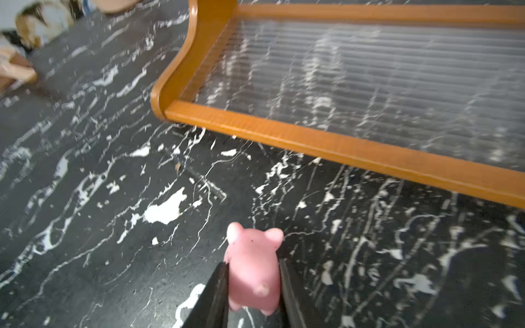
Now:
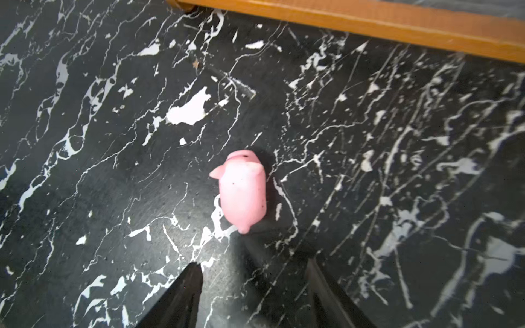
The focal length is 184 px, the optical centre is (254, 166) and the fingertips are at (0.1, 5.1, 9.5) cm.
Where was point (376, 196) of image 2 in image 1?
[338, 315]
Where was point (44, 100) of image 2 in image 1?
[38, 191]
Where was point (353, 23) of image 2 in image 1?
[304, 148]
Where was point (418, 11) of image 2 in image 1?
[354, 142]
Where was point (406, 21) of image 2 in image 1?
[344, 151]
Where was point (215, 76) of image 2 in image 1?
[192, 178]
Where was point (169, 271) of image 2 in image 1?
out of view
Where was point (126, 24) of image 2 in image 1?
[126, 129]
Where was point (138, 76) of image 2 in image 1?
[127, 174]
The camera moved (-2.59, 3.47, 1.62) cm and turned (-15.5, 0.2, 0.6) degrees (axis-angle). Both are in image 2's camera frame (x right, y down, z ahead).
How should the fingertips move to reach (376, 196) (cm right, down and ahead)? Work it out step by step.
Match in image 1: (338, 315)
Lens distortion: small
Without the rotation = (338, 315) rotated by (15.5, -0.2, -0.6) degrees = (326, 245)
Disparity in x = 326 - 376 = -50 px
Pixels from centre = 326 - 254 = 72 px
Depth = (focal length * move right - pixels from centre * move ahead) / disparity = (184 * (-2.59) - 72 * 1.62) / (-50) = (-476.56 - 116.64) / (-50) = -593.2 / (-50) = 11.9 cm
Right of the camera = (x - centre x) * depth / focal length = (376 - 254) * 11.9 / 184 = 7.9 cm
Down from the camera = (y - centre y) * depth / focal length = (196 - 166) * 11.9 / 184 = 1.9 cm
Offset = (right, down, depth) - fingertips = (7.9, 1.9, 11.9) - (0.1, 5.1, 9.5) = (7.8, -3.2, 2.4) cm
Between the fingers? no
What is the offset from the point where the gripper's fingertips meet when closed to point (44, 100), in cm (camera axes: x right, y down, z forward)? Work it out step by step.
Match in image 1: (38, 191)
Lens distortion: small, but non-square pixels can throw off triangulation
Depth by eye: about 17.7 cm
Right of the camera: about -20.3 cm
Down from the camera: about -6.0 cm
Offset = (right, down, depth) - fingertips = (-20.3, -6.0, 17.7) - (0.1, 5.1, 9.5) = (-20.4, -11.1, 8.2) cm
Between the fingers? no
